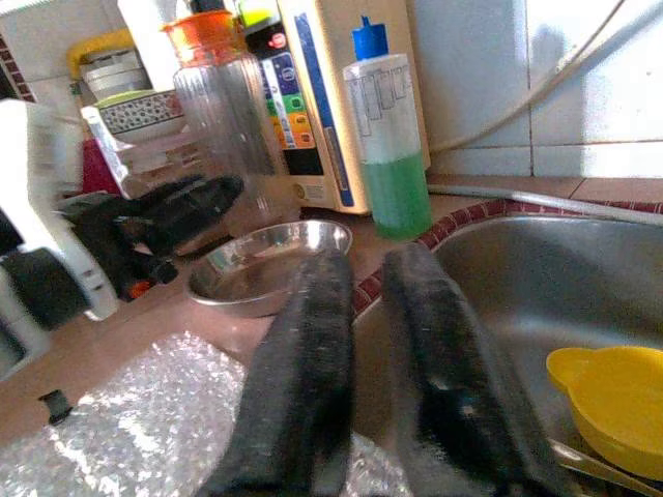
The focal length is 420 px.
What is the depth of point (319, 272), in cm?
8.4
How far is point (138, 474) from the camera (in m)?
0.214
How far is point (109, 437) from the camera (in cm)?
24.4
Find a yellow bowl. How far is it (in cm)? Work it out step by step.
Position in the image: (610, 399)
Edges: (604, 348), (604, 459)
Size in the image = 459 - 348 = 111 px
Real size ~ 8.8 cm
Depth = focal length * real size / size in the image = 420 * 8.8 / 111 = 33.3 cm
